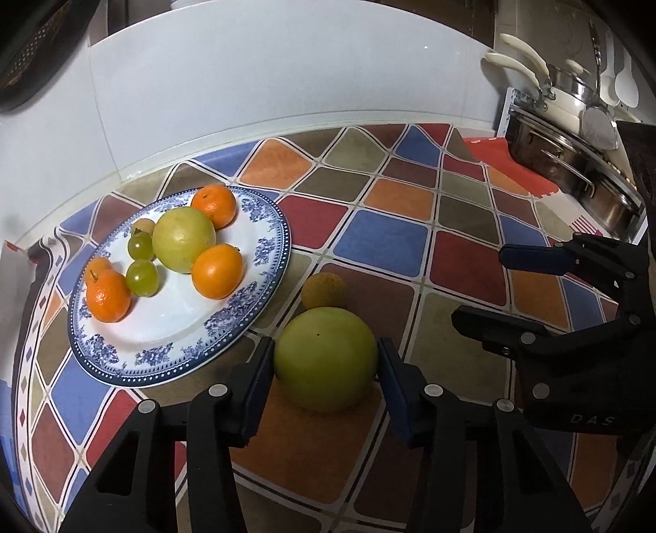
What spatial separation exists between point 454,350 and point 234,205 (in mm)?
205

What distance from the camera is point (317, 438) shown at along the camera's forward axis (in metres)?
0.106

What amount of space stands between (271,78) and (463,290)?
1.022 feet

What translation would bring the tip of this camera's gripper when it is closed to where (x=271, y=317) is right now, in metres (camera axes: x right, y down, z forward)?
(-0.033, -0.010, 0.023)

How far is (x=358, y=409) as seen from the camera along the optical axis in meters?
0.116

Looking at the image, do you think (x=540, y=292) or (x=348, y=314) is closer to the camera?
(x=348, y=314)

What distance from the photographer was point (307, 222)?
217mm

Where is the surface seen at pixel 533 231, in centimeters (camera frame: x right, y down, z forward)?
(25.1, -5.7, 22.2)

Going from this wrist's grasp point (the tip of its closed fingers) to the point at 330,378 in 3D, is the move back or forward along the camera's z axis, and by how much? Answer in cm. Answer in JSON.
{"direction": "back", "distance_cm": 3.9}

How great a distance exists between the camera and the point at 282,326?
5.89 inches

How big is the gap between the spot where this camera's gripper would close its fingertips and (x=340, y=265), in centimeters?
7.0

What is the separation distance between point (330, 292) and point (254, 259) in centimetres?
6.6

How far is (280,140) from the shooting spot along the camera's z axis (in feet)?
0.880

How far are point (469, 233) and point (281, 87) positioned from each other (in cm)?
27.8

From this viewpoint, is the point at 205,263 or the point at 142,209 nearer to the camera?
the point at 205,263

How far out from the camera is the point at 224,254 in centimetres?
15.1

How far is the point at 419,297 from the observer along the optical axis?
0.163 meters

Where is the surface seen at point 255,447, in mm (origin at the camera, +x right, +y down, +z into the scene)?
(-35, 84, 102)

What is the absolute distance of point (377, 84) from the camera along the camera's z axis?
0.284 m

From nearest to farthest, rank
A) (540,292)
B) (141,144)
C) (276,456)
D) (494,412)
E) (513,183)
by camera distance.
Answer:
(494,412), (276,456), (540,292), (141,144), (513,183)

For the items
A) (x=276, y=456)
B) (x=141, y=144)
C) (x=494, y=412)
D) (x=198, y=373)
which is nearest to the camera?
(x=494, y=412)

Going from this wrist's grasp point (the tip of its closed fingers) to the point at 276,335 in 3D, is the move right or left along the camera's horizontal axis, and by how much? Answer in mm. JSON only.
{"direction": "left", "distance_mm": 29}

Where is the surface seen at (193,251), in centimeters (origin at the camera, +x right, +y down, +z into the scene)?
(-8.9, -1.8, 15.4)

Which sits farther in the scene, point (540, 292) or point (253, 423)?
point (540, 292)

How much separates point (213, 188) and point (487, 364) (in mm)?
248

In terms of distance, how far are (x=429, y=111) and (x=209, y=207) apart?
39.8cm

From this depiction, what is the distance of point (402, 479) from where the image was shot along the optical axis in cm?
8.9
